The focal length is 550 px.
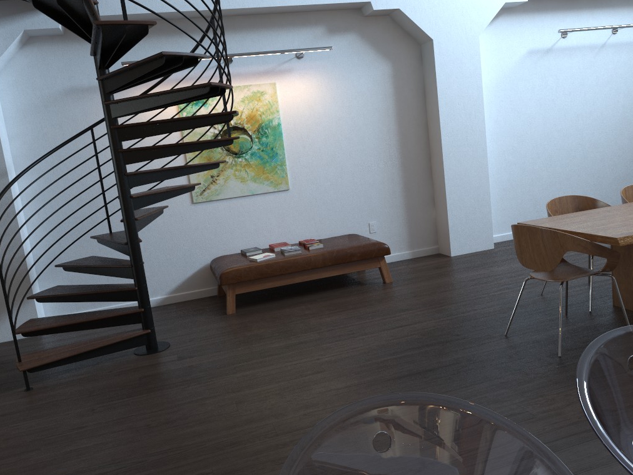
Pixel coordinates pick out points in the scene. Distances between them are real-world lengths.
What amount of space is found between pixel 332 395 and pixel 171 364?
1496mm

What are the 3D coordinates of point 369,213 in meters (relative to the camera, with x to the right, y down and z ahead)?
(0.65, -0.29, 6.69)

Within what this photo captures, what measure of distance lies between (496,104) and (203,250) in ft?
13.3

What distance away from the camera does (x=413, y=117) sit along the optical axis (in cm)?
670

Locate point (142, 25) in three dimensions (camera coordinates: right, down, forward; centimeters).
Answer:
(-111, -135, 354)

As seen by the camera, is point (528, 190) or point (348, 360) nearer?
point (348, 360)

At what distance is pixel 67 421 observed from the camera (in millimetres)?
3500

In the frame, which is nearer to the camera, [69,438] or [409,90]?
[69,438]

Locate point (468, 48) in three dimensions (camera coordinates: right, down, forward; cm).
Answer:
(177, -220, 647)

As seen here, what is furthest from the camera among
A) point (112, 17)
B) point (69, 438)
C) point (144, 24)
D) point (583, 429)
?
point (112, 17)

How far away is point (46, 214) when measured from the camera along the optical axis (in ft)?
18.7

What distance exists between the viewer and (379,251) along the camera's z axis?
19.0 feet

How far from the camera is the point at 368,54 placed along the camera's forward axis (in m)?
6.45

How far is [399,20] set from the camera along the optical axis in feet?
21.0

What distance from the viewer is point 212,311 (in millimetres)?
5592

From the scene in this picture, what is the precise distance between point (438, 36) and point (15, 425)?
5.58 m

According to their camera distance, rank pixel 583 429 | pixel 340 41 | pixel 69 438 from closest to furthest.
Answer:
pixel 583 429, pixel 69 438, pixel 340 41

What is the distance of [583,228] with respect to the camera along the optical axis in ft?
12.2

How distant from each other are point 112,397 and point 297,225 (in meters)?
3.16

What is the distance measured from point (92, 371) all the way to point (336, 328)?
1952mm

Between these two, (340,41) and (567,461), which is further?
(340,41)

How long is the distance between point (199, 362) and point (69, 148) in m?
2.87

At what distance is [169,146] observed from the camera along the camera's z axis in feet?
14.9
